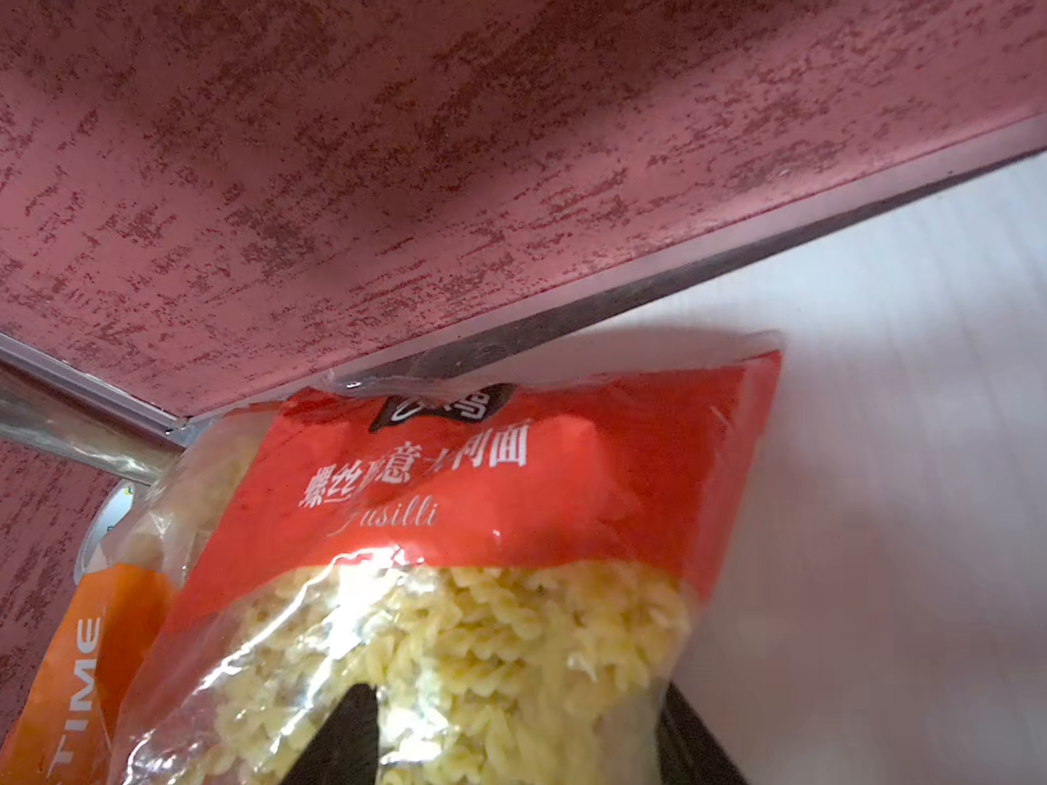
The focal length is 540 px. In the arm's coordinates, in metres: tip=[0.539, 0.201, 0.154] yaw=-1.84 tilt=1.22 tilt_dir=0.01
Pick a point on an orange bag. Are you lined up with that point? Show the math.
Orange bag: at (475, 552)
Going straight down, the gripper lands at: (660, 759)
Offset right in the picture ~ -0.008 m
Offset up in the picture ~ 0.031 m
Picture right, in the arm's axes = (cos(yaw), sin(yaw)) = (cos(-1.84), sin(-1.84)) = (-0.266, -0.964)
Picture up, in the arm's axes = (-sin(yaw), cos(yaw)) = (0.964, -0.266)
Move = offset right * picture right + offset up * picture up = -0.008 * (-0.266, -0.964) + 0.031 * (0.964, -0.266) = (0.032, -0.001) m
Target = tip + move = (0.539, 0.201) + (0.032, -0.001) = (0.571, 0.200) m
Length of the move = sqrt(0.032**2 + (-0.001)**2) = 0.032 m
Lined up (within 0.02 m)? 0.032 >= 0.02, so no
